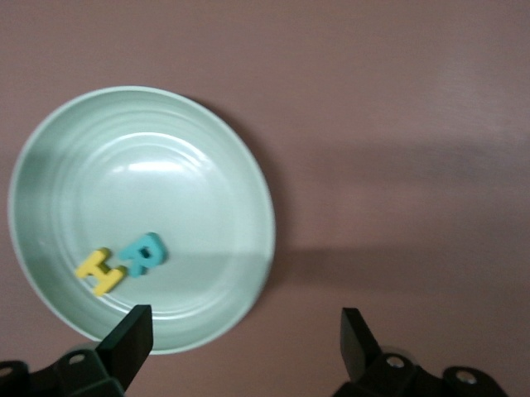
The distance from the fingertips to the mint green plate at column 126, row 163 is 16 centimetres.
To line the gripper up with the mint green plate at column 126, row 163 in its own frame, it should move 10 centimetres to the left and 8 centimetres up.
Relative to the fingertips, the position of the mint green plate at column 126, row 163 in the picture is higher.
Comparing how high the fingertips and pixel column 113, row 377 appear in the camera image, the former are higher.
